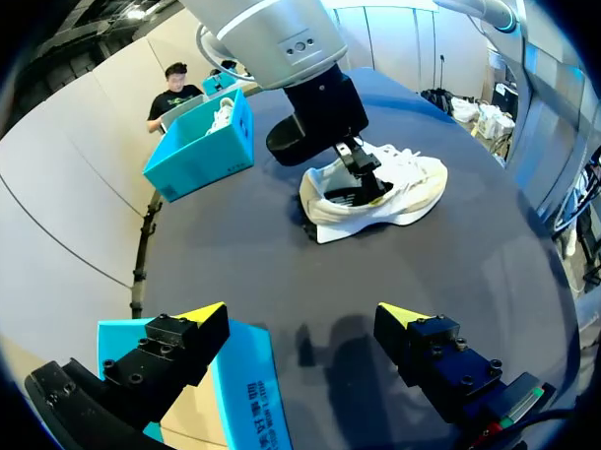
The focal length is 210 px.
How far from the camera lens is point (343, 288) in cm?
30.4

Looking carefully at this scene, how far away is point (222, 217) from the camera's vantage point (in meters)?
0.458

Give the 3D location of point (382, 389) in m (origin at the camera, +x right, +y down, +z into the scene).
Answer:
(0.112, 0.226, 0.203)

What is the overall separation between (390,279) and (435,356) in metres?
0.258

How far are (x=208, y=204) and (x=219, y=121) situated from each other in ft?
0.905

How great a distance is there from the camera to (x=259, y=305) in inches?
12.62

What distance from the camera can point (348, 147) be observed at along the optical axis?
0.213m

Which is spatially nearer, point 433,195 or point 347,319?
point 347,319

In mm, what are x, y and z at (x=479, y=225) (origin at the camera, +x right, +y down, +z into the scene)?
(338, 1, 287)

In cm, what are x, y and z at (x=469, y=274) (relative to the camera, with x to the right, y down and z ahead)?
(27.7, 8.0, 25.2)

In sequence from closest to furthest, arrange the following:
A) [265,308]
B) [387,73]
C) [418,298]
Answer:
[418,298] → [265,308] → [387,73]

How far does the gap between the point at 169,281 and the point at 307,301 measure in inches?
12.69

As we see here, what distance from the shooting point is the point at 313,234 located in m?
0.360

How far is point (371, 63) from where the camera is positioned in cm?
163.2

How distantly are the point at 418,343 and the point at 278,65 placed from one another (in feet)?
0.638

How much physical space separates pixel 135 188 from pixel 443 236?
2512mm

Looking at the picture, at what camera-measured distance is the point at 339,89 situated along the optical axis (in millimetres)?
161

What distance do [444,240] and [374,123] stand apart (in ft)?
1.285

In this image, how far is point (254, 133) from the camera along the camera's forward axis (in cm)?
64.4

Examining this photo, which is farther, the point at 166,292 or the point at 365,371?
the point at 166,292

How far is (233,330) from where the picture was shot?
8.08 inches

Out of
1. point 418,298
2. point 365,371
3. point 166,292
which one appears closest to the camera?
point 365,371

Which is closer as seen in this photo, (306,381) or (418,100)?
(306,381)
